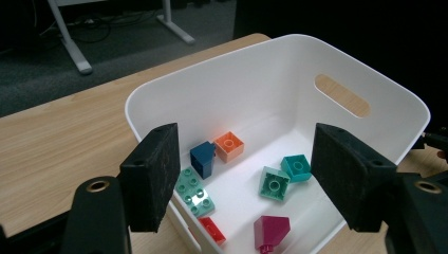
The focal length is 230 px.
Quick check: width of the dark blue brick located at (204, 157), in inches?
1.2 in
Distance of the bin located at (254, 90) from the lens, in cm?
32.2 cm
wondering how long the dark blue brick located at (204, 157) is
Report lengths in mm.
44 mm
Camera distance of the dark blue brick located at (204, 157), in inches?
11.4 in
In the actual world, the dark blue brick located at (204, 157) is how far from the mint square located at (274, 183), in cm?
9.6 cm
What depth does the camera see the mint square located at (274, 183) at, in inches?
11.7 in
